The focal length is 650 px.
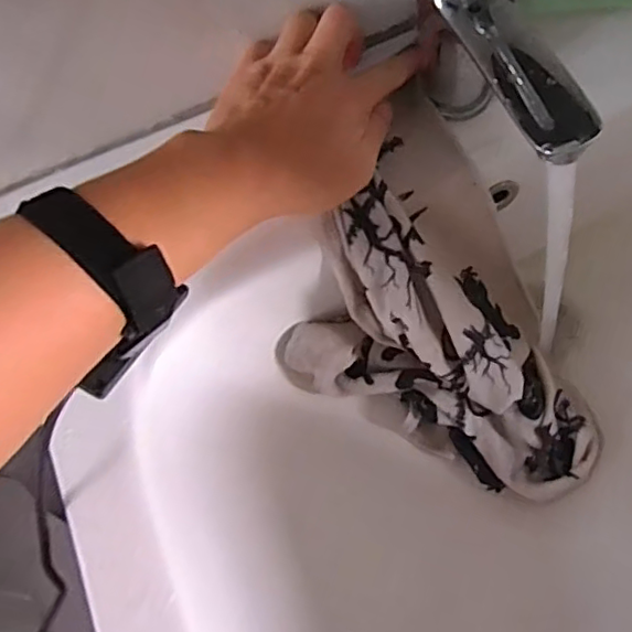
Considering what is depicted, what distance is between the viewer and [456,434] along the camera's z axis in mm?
457

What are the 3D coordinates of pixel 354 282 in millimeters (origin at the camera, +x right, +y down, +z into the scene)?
(28, -22, 408)

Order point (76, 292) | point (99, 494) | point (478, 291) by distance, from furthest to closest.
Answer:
point (478, 291) > point (99, 494) > point (76, 292)

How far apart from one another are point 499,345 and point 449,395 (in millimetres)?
57

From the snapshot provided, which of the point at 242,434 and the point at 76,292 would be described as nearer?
the point at 76,292

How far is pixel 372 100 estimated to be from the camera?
1.246 ft

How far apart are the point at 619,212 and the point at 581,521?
9.24 inches

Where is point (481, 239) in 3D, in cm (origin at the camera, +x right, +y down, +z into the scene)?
(11.3, -5.1, 41.7)

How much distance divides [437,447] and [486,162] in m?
0.21

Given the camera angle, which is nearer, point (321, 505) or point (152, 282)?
point (152, 282)

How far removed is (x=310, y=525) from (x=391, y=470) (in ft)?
0.22

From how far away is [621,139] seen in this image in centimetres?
44.1

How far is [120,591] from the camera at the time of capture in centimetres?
35.0

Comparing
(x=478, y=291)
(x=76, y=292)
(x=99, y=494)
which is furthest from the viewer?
(x=478, y=291)

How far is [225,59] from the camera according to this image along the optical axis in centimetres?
40.1

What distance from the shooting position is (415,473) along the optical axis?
467 mm

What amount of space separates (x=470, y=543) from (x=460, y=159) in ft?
0.85

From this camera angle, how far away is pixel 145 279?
0.932 ft

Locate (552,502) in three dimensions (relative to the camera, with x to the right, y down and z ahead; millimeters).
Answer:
(165, 128, 432)

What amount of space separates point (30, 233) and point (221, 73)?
0.595 ft

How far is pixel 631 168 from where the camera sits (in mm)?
456

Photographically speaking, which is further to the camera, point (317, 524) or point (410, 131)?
point (317, 524)

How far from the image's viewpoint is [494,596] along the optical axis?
1.365ft
